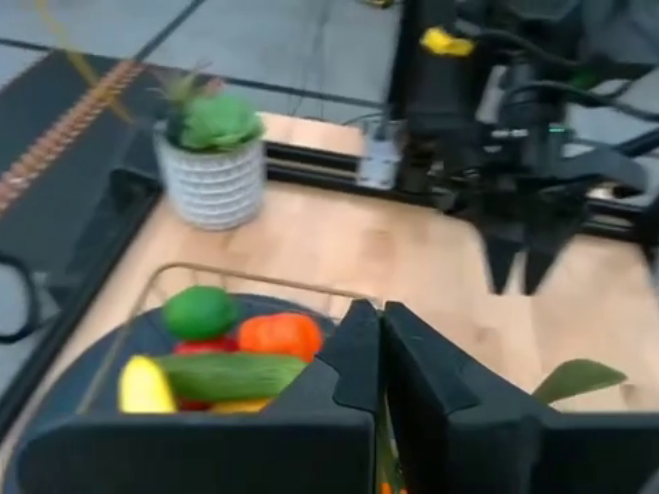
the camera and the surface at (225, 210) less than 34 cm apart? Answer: Nope
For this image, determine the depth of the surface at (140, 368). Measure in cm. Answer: 33.8 cm
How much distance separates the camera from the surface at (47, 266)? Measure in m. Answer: 1.537 m
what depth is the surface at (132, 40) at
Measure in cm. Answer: 276.6 cm
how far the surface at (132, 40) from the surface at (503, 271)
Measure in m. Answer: 3.044 m
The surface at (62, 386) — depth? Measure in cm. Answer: 45.3 cm
